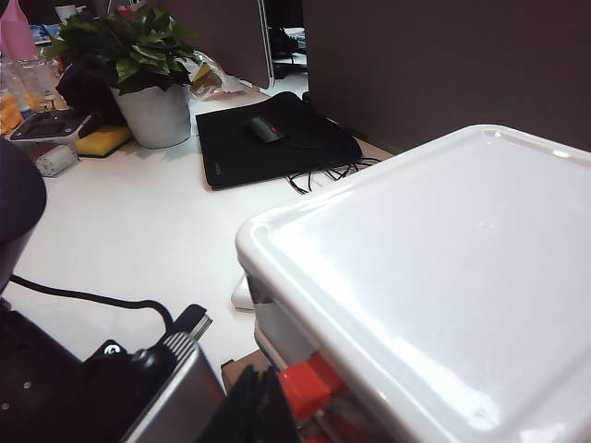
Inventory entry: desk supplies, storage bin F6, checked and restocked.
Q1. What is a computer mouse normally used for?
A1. Moving a pointer on a screen

Q2. Which lies at a shorter distance from the camera: the surface at (59,216) or the surface at (435,56)?
A2. surface at (435,56)

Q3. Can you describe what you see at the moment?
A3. A white desk holds a green plant in a white pot, a mouse on a black pad and some clutter, with a large white lid-like surface and part of a gripper up close.

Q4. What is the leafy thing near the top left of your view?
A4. A potted plant

Q5. Checking: how far is the point at (309,388) from my camera right now? (Unit: cm)
A5. 13.6

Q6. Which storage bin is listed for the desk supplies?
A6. Bin F6

Q7. Calculate the distance from the mouse at (268,129) to the surface at (435,56). (Unit: cm)
A7. 35.0

